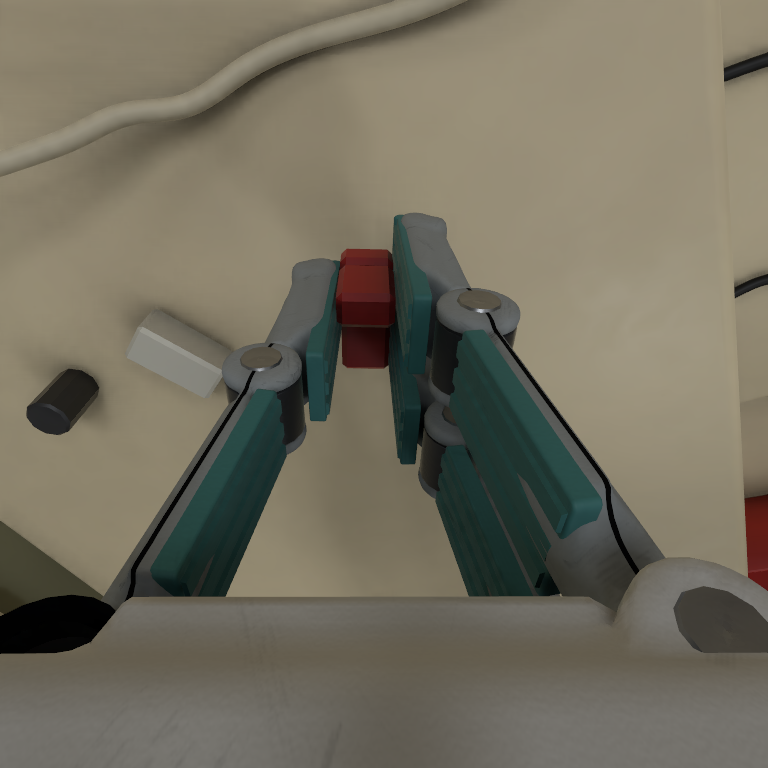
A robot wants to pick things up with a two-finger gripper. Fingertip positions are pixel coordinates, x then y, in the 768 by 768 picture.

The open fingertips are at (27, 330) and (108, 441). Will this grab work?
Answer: Yes

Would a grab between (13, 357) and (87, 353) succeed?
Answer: No

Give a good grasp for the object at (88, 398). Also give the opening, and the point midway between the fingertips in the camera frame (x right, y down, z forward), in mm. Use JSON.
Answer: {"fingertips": [[29, 361], [115, 417]], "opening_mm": 41, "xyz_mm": [-138, 3, 222]}

